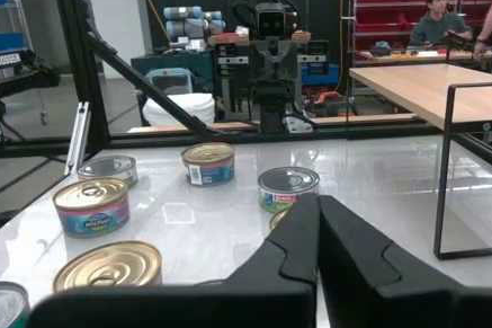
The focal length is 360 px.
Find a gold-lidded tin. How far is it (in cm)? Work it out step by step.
Position in the image: (122, 263)
Opposite edges: (62, 268), (161, 262)
Size in pixels = sqrt((161 - 62)**2 + (268 - 262)**2) = 99 px
Physical size ~ 8.6 cm
Distance from the camera = focal length * physical size / size in pixels = 360 * 8.6 / 99 = 31.3 cm
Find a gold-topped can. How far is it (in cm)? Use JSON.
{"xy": [92, 201], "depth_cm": 44.0}
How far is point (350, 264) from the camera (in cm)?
7.0
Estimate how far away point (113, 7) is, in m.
4.79
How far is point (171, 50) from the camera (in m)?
2.79
